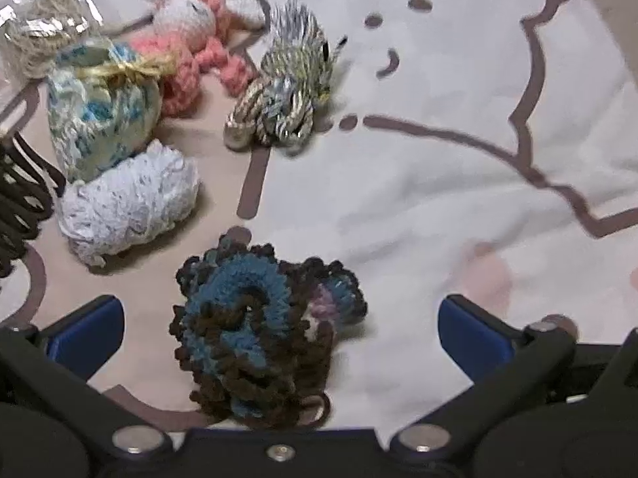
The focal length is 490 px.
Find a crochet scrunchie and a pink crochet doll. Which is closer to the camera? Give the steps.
Crochet scrunchie: at (258, 325), depth ≈ 19.6 cm
Pink crochet doll: at (192, 20), depth ≈ 31.2 cm
Comparison: 19.6 < 31.2
Answer: crochet scrunchie
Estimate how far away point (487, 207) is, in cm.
27.1
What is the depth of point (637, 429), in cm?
4.8
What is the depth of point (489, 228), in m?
0.264
